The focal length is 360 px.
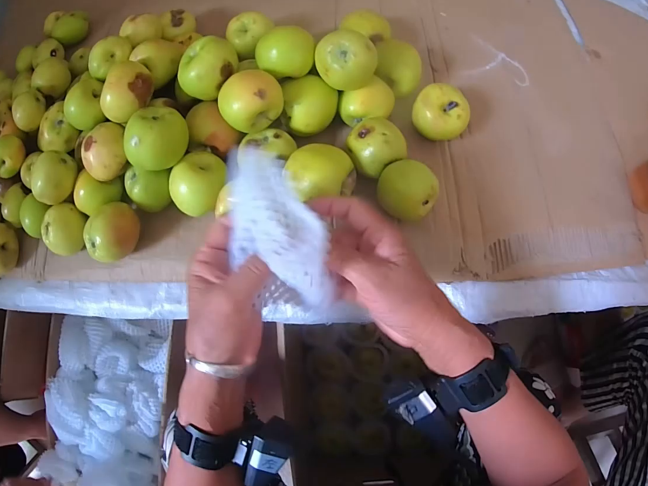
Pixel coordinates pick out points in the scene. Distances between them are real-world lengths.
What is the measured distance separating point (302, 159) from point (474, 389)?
238 mm

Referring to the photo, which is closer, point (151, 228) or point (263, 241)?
point (263, 241)

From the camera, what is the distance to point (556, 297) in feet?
1.104

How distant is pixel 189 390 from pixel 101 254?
183mm

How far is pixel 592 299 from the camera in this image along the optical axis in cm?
33.4

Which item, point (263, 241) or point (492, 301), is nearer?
point (263, 241)

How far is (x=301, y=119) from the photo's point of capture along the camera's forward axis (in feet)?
1.130

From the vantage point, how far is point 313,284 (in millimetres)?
228

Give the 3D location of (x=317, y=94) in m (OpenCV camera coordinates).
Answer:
(-0.009, -0.147, 0.339)

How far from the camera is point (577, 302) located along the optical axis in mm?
334

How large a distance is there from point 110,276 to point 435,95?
409 mm

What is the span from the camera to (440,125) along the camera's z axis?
340 millimetres

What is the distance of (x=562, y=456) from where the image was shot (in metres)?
0.209

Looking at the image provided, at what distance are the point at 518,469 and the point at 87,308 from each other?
0.479 m

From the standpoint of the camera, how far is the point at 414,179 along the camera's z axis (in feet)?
1.042

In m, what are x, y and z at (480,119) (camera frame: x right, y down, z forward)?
(0.186, -0.151, 0.388)

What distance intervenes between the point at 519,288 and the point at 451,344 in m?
0.167

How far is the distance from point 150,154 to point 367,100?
0.219 metres

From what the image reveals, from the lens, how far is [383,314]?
0.759 feet

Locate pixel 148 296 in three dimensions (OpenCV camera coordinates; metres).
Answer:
(-0.197, 0.058, 0.365)
